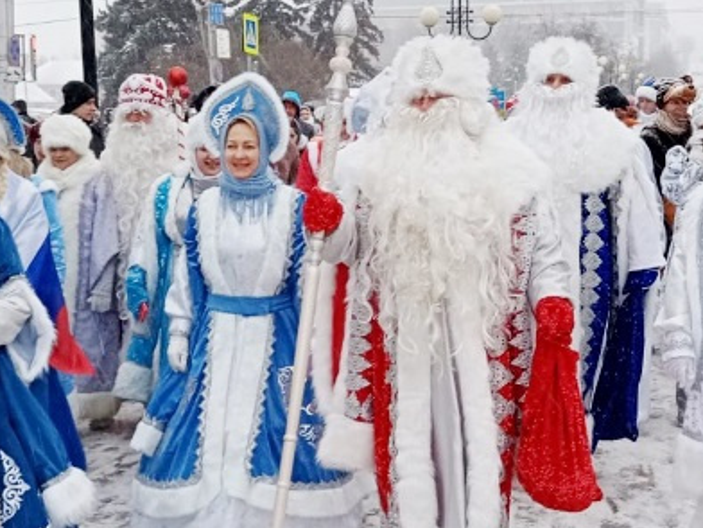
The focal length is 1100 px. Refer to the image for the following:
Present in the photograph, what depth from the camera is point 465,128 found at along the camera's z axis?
161 inches

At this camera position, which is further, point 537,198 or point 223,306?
point 223,306

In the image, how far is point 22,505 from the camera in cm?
399

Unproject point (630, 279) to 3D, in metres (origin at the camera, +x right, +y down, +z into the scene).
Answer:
(1.65, 0.09, 6.42)

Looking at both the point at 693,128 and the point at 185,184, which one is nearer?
the point at 185,184

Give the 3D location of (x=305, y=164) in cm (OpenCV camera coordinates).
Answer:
(-24, -53, 589)

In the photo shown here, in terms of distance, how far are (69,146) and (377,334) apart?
375cm

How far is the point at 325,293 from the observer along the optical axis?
4338mm

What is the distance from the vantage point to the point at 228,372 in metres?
5.06

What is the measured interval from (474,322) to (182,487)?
180cm

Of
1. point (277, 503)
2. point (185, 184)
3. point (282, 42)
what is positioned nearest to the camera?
point (277, 503)

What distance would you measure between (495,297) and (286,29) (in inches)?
1619

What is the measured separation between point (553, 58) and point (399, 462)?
3152 mm

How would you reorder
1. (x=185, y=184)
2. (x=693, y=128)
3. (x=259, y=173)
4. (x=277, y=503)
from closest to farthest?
(x=277, y=503), (x=259, y=173), (x=185, y=184), (x=693, y=128)

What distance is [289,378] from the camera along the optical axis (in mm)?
5044

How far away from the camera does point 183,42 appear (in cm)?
4258

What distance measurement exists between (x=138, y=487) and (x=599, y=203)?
9.93 ft

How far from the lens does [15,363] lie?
4172 millimetres

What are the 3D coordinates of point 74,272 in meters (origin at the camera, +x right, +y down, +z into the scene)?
(-1.77, 0.05, 7.19)

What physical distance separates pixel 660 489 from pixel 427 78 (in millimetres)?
3045

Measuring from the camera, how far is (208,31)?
83.5 ft

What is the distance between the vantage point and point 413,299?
4.01 m

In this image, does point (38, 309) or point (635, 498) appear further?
point (635, 498)
